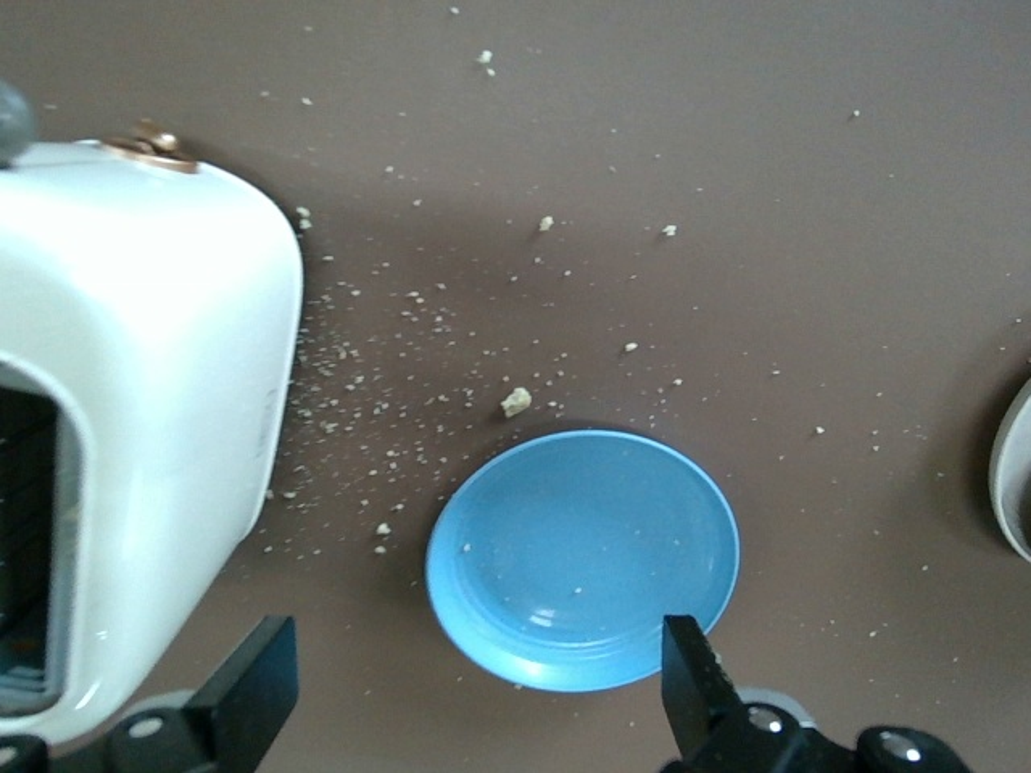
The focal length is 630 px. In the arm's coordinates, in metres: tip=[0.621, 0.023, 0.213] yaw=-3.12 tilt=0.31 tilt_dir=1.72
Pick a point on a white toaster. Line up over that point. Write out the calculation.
White toaster: pixel (152, 274)
Spot straight below the gripper: (487, 358)
Gap right in the image ≈ -0.103 m
Gap up in the image ≈ 0.081 m
Image right, in the arm's axes = (cos(yaw), sin(yaw)) = (cos(-3.12), sin(-3.12)) = (-1.000, -0.022)
Image up, in the arm's axes = (-sin(yaw), cos(yaw)) = (0.022, -1.000)
Move = gap right * image right + gap up * image up = -0.103 * (-1.000, -0.022) + 0.081 * (0.022, -1.000) = (0.105, -0.079) m
Goal = tip + move = (0.621, 0.023) + (0.105, -0.079) = (0.726, -0.056) m
Length of the move = sqrt(0.105^2 + (-0.079)^2) = 0.131 m
Already lined up (within 0.02 m)? 0.131 >= 0.02, so no
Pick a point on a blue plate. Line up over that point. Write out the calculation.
Blue plate: pixel (585, 535)
Spot straight below the gripper: (487, 358)
Gap right in the image ≈ 0.059 m
Gap up in the image ≈ -0.120 m
Image right, in the arm's axes = (cos(yaw), sin(yaw)) = (cos(-3.12), sin(-3.12)) = (-1.000, -0.022)
Image up, in the arm's axes = (-sin(yaw), cos(yaw)) = (0.022, -1.000)
Move = gap right * image right + gap up * image up = 0.059 * (-1.000, -0.022) + (-0.120) * (0.022, -1.000) = (-0.062, 0.119) m
Goal = tip + move = (0.621, 0.023) + (-0.062, 0.119) = (0.559, 0.142) m
Length of the move = sqrt((-0.062)^2 + 0.119^2) = 0.134 m
Already lined up (within 0.02 m)? 0.134 >= 0.02, so no
